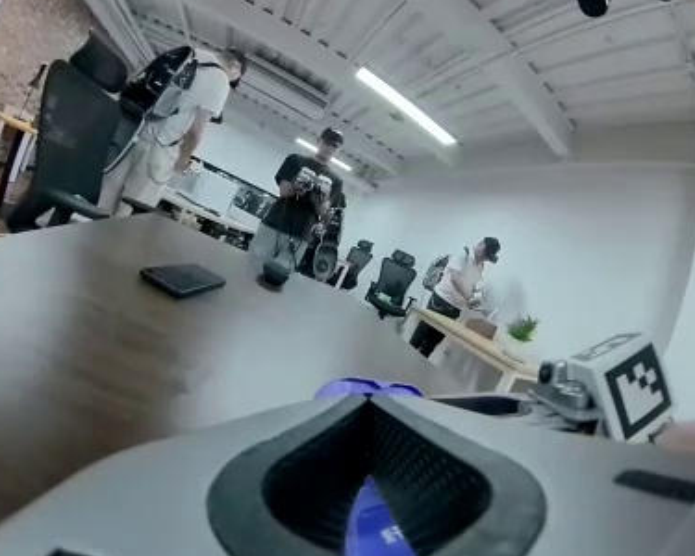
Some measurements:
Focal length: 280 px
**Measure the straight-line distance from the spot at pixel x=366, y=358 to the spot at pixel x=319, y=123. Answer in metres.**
4.87

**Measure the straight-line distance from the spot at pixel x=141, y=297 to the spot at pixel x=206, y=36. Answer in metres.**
4.84

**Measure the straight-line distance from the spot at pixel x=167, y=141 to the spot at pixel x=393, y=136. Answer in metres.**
3.71

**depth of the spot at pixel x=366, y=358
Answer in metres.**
0.50

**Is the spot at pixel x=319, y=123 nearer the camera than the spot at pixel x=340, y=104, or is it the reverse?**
spot at pixel x=340, y=104

